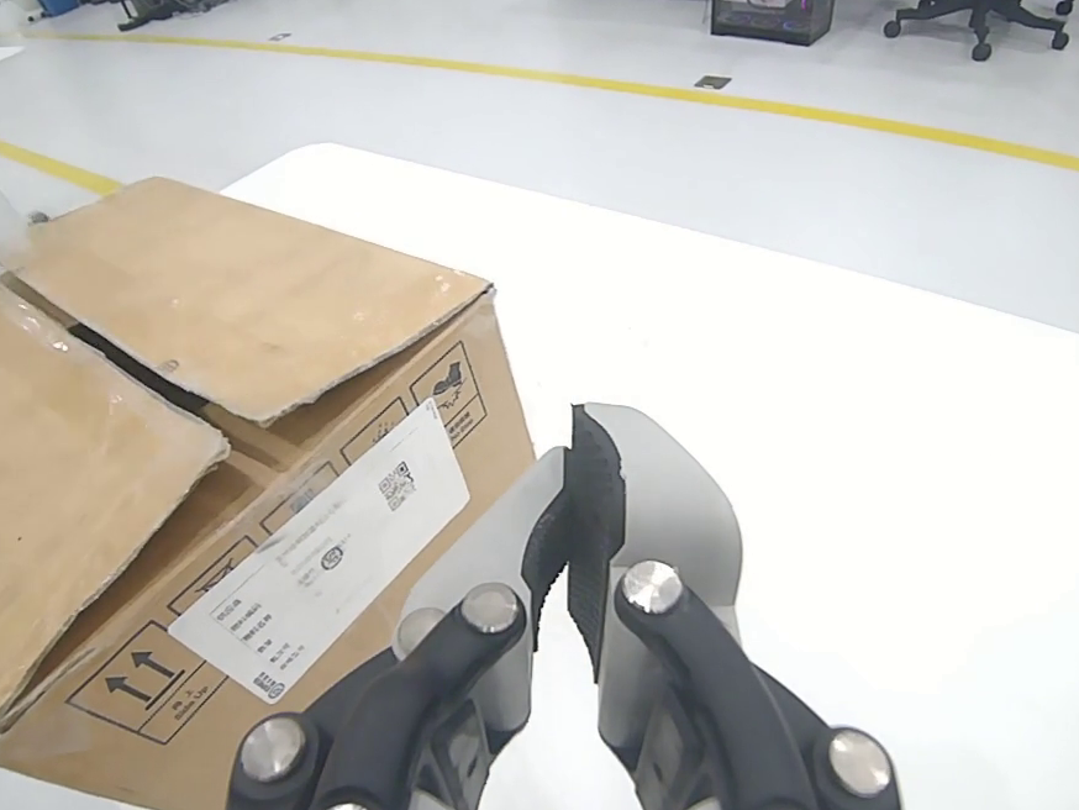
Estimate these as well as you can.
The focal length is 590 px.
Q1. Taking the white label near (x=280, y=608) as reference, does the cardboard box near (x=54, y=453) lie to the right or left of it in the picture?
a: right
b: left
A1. b

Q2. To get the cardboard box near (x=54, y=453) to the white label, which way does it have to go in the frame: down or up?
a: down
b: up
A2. a

